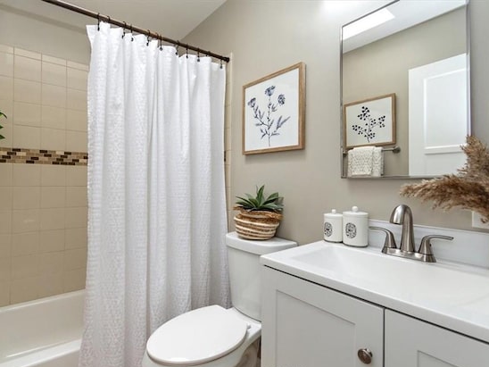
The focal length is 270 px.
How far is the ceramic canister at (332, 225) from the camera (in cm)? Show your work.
Edges: (333, 208), (333, 242)
True span ≈ 14.7 cm
Span in the image = 242 − 208 = 34 px
Distance from the camera = focal length × true span ÷ span in the image = 270 × 14.7 ÷ 34 = 116.7 cm
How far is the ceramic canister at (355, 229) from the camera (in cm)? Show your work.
Edges: (355, 206), (356, 247)
True span ≈ 17.0 cm
Span in the image = √((356 − 355)² + (247 − 206)²) = 41 px
Distance from the camera = focal length × true span ÷ span in the image = 270 × 17.0 ÷ 41 = 112.0 cm
